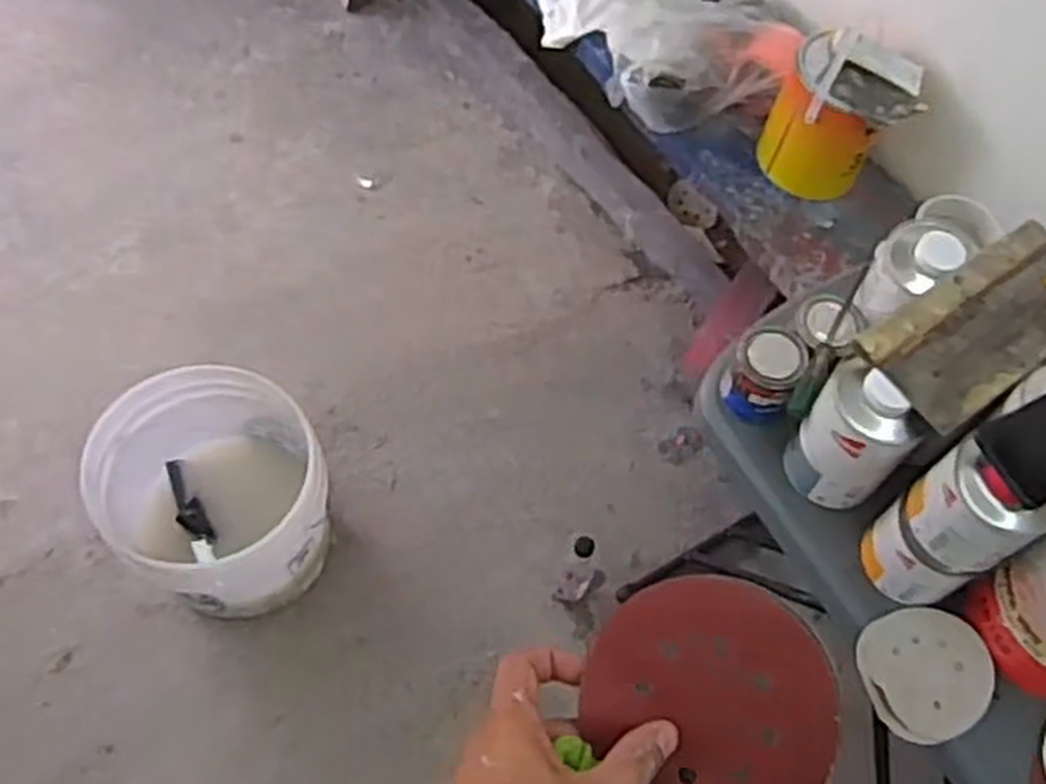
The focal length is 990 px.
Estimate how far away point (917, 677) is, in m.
0.92
